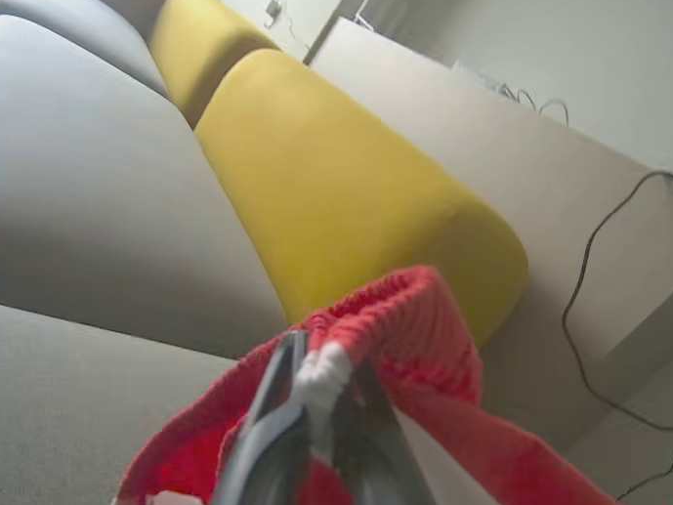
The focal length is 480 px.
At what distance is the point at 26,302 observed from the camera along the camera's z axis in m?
0.52

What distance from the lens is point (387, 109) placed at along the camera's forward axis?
1.44 m

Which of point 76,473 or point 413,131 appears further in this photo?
point 413,131

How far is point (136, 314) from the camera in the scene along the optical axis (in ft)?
1.98

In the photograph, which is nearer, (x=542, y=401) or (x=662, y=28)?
(x=542, y=401)

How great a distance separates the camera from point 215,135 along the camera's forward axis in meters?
1.44

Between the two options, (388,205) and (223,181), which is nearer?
(388,205)

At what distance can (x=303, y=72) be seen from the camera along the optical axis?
1331 millimetres

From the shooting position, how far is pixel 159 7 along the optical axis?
245.2cm

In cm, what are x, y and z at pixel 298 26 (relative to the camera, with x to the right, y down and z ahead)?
(-15.5, -90.8, 202.3)

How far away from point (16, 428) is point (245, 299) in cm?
44.8

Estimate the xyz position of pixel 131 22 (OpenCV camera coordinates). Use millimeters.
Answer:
(-1008, -1127, 2413)

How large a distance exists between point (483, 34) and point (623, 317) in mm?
1167

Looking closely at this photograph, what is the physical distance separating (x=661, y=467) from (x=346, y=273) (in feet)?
2.24

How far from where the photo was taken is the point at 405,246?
75.9cm

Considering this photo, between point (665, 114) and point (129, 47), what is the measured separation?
167.0 cm

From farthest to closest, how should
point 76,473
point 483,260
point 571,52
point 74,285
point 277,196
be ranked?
1. point 571,52
2. point 277,196
3. point 483,260
4. point 74,285
5. point 76,473

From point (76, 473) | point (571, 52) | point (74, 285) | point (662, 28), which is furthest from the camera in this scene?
point (571, 52)

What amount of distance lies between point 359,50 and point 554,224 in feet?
3.34

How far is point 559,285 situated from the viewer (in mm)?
873

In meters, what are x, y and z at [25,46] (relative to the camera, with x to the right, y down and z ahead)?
(-0.680, -0.453, 1.054)

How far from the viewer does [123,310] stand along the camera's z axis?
1.942 feet

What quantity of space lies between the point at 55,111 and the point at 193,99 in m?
0.87
